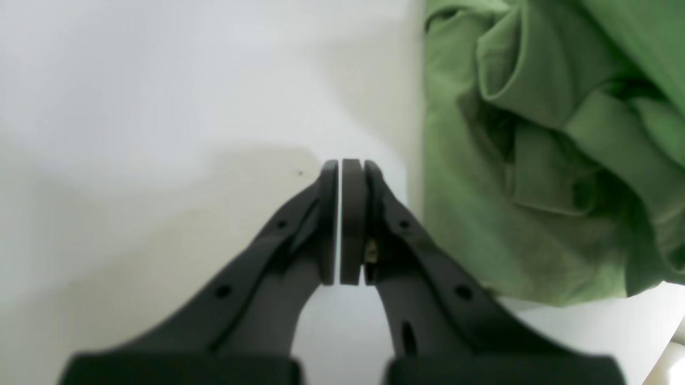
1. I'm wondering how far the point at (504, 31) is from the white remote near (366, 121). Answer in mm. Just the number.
not found
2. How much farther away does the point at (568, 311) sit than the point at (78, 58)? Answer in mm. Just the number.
79
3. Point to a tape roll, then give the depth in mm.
not in view
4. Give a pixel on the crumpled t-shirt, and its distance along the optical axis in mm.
(534, 161), 160 mm
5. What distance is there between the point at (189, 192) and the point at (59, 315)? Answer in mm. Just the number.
56
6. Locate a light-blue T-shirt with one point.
can't see any light-blue T-shirt
